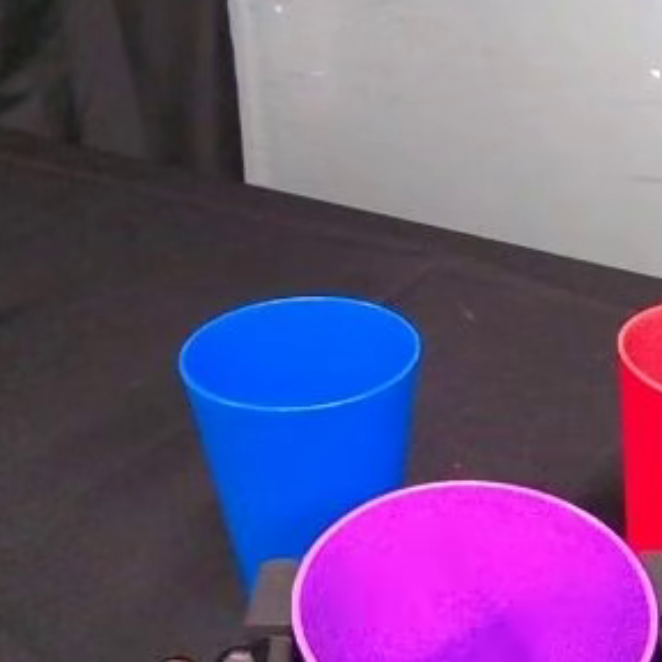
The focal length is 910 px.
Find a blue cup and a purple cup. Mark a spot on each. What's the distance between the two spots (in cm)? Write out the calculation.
Blue cup: at (302, 382), depth ≈ 27.8 cm
Purple cup: at (476, 624), depth ≈ 19.0 cm
Offset across the image ≈ 6.4 cm
Depth offset = 27.8 - 19.0 = 8.8 cm
Distance = √(offset across the image² + depth offset²) = √(6.4² + 8.8²) = 10.9 cm
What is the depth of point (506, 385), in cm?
38.1
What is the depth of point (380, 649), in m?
0.186
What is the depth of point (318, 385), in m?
0.278
